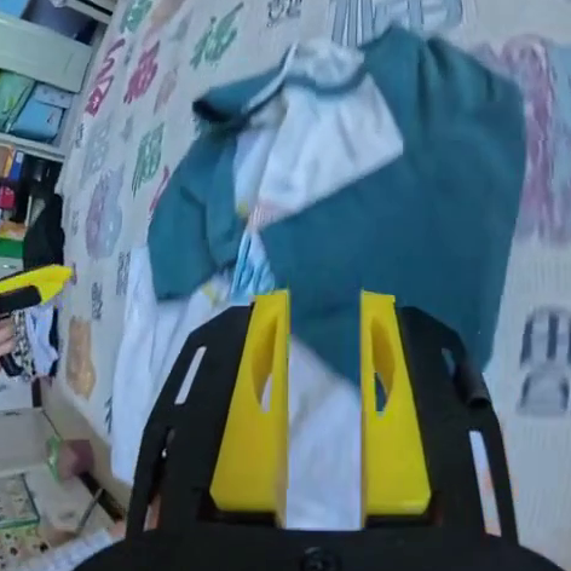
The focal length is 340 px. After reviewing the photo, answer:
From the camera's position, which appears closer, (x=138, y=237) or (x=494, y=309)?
(x=494, y=309)

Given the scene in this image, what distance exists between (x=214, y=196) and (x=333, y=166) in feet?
0.466

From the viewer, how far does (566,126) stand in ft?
0.551

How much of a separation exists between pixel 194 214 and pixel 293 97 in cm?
16.8

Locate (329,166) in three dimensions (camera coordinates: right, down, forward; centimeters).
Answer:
(3.5, -10.0, 27.5)

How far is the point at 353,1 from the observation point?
280 millimetres

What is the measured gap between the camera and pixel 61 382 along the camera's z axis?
723 mm

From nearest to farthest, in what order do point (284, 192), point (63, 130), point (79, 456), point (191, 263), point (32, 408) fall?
point (284, 192)
point (191, 263)
point (79, 456)
point (63, 130)
point (32, 408)

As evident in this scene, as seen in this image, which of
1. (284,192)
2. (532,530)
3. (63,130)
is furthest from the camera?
(63,130)

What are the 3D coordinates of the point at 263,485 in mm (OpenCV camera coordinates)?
(-5, 39, 61)

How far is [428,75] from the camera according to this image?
22.5cm

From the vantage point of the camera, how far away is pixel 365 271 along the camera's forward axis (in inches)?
9.89

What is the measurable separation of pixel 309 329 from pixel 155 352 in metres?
0.248

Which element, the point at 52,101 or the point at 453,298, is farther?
the point at 52,101

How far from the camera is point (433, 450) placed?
0.204 feet

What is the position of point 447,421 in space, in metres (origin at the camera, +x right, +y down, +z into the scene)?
(0.036, 0.031, 0.068)

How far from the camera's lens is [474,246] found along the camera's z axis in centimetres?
20.3

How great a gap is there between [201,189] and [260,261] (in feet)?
0.426

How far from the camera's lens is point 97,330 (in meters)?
0.580

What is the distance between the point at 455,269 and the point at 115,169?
1.985 feet

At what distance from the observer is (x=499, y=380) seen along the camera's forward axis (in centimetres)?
18.9

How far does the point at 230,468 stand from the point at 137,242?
483 mm
